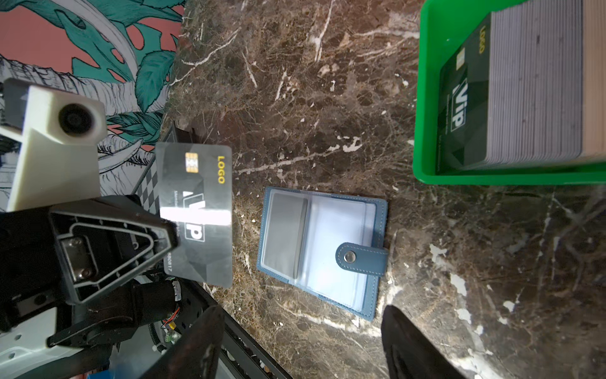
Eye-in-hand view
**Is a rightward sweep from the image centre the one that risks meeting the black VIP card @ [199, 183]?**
no

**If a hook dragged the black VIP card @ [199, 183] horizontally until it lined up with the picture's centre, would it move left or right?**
right

